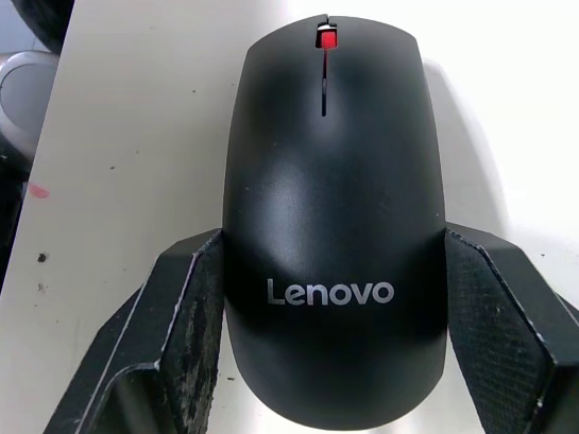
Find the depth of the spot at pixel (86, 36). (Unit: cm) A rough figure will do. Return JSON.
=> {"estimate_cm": 16}
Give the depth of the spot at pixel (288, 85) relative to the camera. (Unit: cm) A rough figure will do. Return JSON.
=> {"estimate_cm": 10}
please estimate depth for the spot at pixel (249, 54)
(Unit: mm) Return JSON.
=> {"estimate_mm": 119}
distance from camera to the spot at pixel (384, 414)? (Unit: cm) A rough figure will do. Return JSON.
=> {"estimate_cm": 9}
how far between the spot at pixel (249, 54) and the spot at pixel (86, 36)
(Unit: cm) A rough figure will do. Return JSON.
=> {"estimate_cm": 8}
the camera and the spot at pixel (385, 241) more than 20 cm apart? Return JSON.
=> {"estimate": false}
